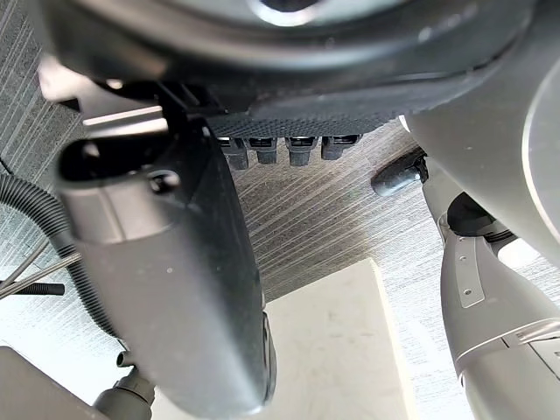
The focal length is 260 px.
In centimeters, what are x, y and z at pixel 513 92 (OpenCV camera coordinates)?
(6.9, -3.7, 8.0)

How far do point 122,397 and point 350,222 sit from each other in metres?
0.604

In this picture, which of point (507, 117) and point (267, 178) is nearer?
point (507, 117)

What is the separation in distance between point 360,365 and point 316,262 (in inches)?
13.65

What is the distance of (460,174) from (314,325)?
2.052ft

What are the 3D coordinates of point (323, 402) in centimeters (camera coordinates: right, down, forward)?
(7.1, 36.0, 50.7)

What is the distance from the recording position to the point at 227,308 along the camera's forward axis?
0.210 ft

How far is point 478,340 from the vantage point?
26.8 cm

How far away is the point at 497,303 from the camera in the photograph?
281 millimetres

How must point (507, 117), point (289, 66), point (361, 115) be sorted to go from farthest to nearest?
point (507, 117), point (361, 115), point (289, 66)

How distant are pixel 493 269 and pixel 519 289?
3.5cm

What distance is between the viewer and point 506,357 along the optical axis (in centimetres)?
24.4

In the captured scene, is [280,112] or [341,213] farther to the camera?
[341,213]

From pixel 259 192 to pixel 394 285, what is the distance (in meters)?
0.515

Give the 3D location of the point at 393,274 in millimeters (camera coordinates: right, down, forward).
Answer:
(329, 187, 817)

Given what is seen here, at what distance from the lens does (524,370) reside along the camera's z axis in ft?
0.750

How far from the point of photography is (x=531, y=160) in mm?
91

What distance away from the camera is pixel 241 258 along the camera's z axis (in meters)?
0.068

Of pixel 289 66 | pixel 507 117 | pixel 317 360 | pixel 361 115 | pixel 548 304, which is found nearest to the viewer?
pixel 289 66

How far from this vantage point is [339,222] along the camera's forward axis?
0.752 m

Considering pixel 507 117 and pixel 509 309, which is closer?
pixel 507 117

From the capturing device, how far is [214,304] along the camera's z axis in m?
0.061

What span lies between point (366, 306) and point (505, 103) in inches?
23.83
